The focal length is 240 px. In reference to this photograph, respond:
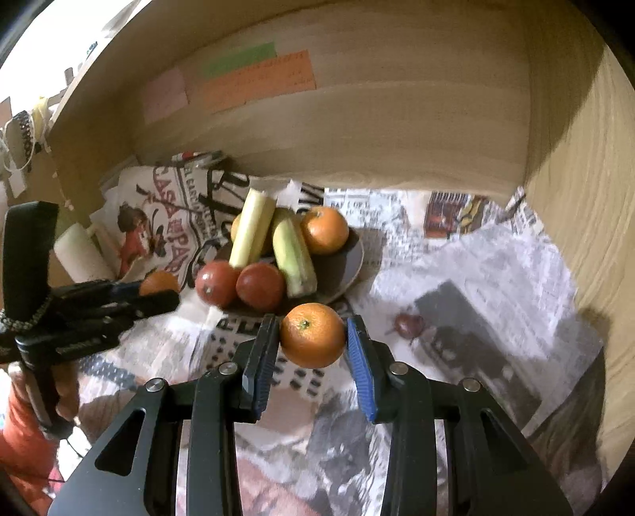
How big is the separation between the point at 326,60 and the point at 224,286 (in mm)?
318

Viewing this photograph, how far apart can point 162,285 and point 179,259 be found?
21.8cm

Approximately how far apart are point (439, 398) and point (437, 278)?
0.694 ft

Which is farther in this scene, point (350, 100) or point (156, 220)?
point (156, 220)

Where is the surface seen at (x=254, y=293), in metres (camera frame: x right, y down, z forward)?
(-0.052, 0.028, 0.219)

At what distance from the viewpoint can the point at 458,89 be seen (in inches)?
8.52

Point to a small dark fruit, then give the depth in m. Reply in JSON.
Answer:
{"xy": [406, 324], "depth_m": 0.213}

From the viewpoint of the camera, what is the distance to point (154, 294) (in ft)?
0.531

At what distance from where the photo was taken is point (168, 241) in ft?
1.222

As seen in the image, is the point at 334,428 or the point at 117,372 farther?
the point at 117,372

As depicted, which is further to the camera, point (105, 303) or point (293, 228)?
point (293, 228)

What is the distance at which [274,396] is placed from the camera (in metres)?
0.180

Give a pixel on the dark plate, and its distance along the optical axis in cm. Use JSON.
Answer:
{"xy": [349, 266], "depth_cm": 26.9}

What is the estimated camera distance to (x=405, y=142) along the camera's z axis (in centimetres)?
30.0

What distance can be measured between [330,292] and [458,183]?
0.854 feet

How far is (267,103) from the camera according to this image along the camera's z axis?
0.316m

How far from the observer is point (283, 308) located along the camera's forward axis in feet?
0.769

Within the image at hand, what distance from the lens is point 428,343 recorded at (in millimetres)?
192

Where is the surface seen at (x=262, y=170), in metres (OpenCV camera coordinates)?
(-0.086, -0.162, 0.403)

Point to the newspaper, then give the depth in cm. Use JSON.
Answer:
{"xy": [496, 278], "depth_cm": 22.6}
